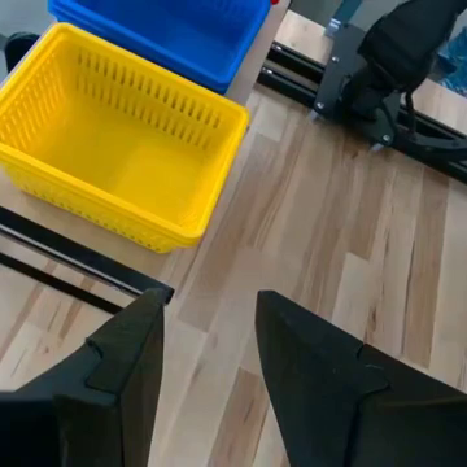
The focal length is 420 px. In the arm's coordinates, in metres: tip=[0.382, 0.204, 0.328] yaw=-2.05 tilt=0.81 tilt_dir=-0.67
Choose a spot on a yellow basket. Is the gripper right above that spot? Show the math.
Yellow basket: at (112, 138)
Where the gripper would land: (122, 404)
Offset right in the picture ≈ -0.032 m
Offset up in the picture ≈ 0.190 m
Picture right, in the arm's axes = (cos(yaw), sin(yaw)) = (cos(-2.05), sin(-2.05)) = (-0.461, -0.887)
Picture up, in the arm's axes = (-sin(yaw), cos(yaw)) = (0.887, -0.461)
Move = offset right × picture right + offset up × picture up = -0.032 × (-0.461, -0.887) + 0.190 × (0.887, -0.461) = (0.183, -0.059) m
Target = tip + move = (0.382, 0.204) + (0.183, -0.059) = (0.565, 0.145) m
Length of the move = √(0.183² + (-0.059)²) = 0.192 m
Lined up (within 0.02 m)? 0.192 ≥ 0.02, so no
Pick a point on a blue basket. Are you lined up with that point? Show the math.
Blue basket: at (192, 34)
Where the gripper would land: (122, 404)
Offset right in the picture ≈ 0.034 m
Offset up in the picture ≈ 0.316 m
Picture right, in the arm's axes = (cos(yaw), sin(yaw)) = (cos(-2.05), sin(-2.05)) = (-0.461, -0.887)
Picture up, in the arm's axes = (-sin(yaw), cos(yaw)) = (0.887, -0.461)
Move = offset right × picture right + offset up × picture up = 0.034 × (-0.461, -0.887) + 0.316 × (0.887, -0.461) = (0.265, -0.176) m
Target = tip + move = (0.382, 0.204) + (0.265, -0.176) = (0.647, 0.028) m
Length of the move = √(0.265² + (-0.176)²) = 0.318 m
Lined up (within 0.02 m)? 0.318 ≥ 0.02, so no
